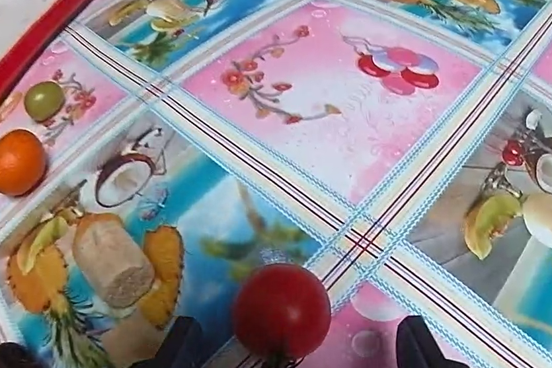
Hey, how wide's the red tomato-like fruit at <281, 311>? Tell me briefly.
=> Somewhere near 31 mm.
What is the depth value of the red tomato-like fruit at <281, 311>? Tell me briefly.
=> It's about 116 mm away.
